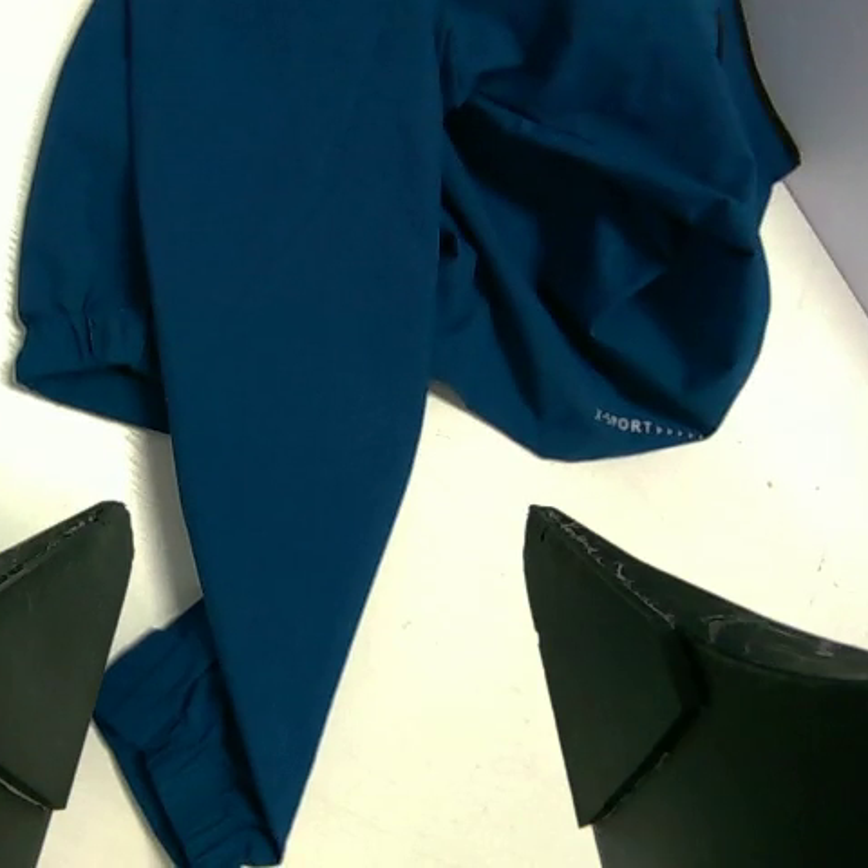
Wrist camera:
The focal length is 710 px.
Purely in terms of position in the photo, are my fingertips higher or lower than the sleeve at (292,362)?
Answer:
Lower
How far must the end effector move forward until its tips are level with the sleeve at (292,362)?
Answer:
7.1 inches
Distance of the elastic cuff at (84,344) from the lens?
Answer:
12.8 inches
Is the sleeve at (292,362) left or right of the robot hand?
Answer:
Left
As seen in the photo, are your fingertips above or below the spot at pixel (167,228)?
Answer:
Below
